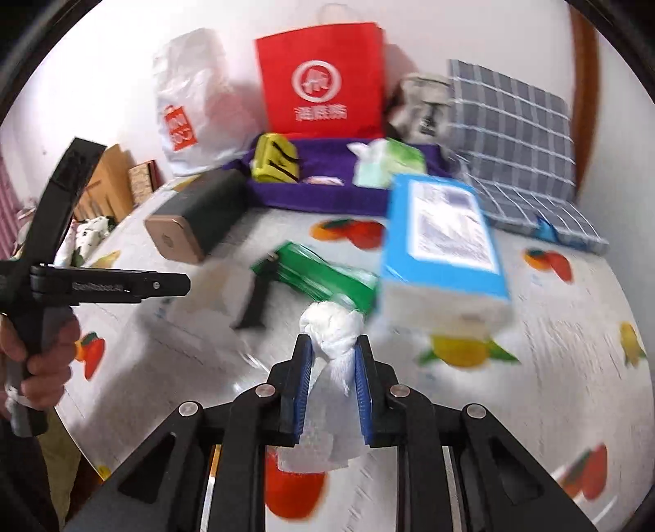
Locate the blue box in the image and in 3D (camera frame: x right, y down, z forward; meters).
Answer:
[443,237], at (0.080, -0.030, 0.169)

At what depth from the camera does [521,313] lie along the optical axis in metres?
0.18

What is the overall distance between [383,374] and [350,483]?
0.09m

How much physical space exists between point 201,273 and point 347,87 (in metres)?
0.39

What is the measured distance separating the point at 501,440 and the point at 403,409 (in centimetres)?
3.3

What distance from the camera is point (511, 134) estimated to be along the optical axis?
28.3 centimetres

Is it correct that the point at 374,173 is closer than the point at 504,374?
No

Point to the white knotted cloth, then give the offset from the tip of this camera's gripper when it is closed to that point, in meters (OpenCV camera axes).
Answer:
[333,327], offset (-0.001, -0.014, -0.014)

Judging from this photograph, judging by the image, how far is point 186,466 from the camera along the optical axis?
0.04 meters

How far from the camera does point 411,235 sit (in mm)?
173

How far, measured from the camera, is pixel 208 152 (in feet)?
1.39

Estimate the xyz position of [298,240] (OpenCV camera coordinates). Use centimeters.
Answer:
(-3.7, -4.1, 27.2)

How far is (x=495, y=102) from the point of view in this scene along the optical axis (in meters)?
0.26

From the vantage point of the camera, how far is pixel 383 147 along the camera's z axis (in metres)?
0.30

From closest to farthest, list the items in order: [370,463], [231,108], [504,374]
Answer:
[370,463]
[504,374]
[231,108]

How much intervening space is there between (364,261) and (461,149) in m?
0.26

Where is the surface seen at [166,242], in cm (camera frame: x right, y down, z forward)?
(-19.3, -4.2, 24.6)

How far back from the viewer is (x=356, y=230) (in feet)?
0.91

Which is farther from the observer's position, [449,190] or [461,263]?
[449,190]
